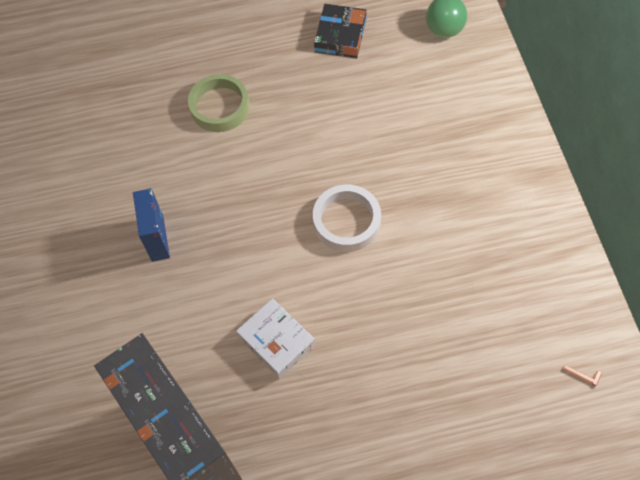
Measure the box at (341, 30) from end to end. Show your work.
Physical size ≈ 7.3 cm
Endpoints: (318, 27), (362, 34)
Apparent size = √((362 - 318)² + (34 - 27)²) = 45 px
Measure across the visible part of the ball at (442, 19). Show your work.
Physical size ≈ 6.3 cm
Endpoints: (426, 19), (466, 19)
Apparent size = 466 - 426 = 40 px
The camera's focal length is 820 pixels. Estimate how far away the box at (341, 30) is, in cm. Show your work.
Distance = focal length · physical size / apparent size = 820 · 7.3 / 45 = 133.0 cm
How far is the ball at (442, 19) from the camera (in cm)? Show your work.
Distance = focal length · physical size / apparent size = 820 · 6.3 / 40 = 129.2 cm
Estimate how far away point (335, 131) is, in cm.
127.2
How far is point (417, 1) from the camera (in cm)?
138.2
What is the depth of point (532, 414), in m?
1.07
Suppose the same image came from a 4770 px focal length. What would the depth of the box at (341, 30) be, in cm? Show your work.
Distance = focal length · physical size / apparent size = 4770 · 7.3 / 45 = 773.8 cm
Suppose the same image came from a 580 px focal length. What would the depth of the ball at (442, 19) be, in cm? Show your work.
Distance = focal length · physical size / apparent size = 580 · 6.3 / 40 = 91.3 cm
